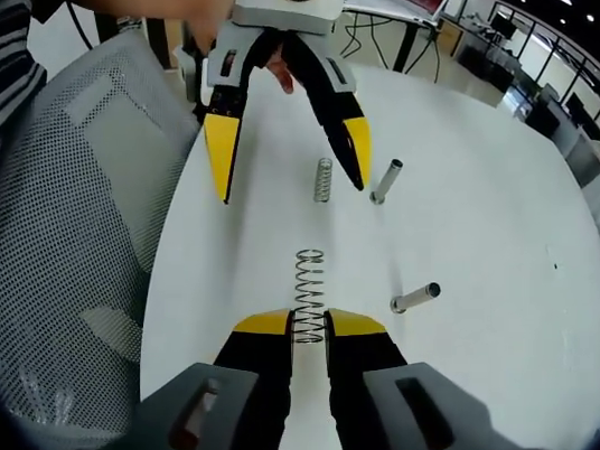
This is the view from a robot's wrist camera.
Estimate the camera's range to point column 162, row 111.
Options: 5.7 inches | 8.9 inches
8.9 inches

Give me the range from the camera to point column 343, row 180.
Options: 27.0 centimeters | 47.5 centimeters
27.0 centimeters

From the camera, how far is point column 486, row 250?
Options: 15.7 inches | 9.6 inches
9.6 inches

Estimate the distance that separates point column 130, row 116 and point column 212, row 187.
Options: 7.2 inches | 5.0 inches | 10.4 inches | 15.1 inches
5.0 inches

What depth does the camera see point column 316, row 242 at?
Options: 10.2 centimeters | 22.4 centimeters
22.4 centimeters

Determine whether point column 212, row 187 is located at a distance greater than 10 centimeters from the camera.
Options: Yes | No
Yes

